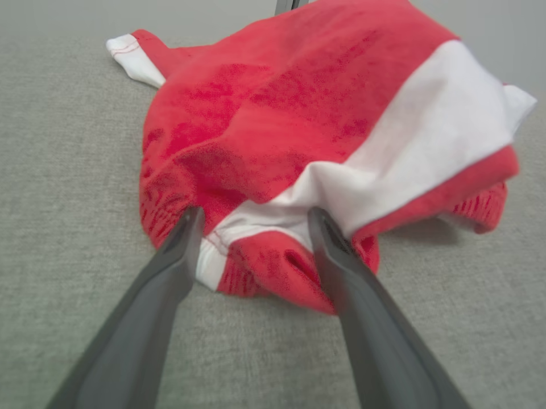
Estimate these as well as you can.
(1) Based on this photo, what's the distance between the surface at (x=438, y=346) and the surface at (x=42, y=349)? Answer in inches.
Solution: approximately 5.2 in
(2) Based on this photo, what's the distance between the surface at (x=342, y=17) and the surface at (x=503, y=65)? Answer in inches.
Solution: approximately 33.0 in
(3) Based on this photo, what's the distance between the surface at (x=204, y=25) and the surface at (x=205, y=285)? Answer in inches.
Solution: approximately 21.9 in
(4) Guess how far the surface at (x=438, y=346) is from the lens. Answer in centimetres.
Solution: approximately 10.3 cm
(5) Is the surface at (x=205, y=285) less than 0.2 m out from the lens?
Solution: yes
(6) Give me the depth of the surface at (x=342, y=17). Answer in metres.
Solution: approximately 0.111 m
